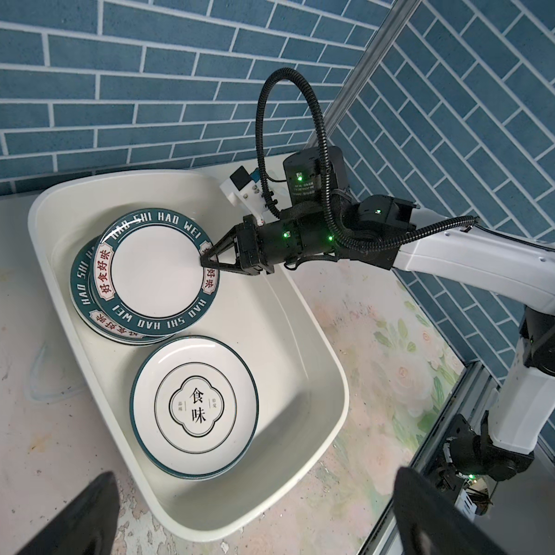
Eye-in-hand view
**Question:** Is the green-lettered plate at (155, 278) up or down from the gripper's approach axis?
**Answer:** down

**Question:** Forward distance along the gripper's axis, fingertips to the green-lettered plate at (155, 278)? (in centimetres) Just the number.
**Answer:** 38.9

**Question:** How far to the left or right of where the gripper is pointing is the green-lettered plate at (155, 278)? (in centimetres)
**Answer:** left by 15.0

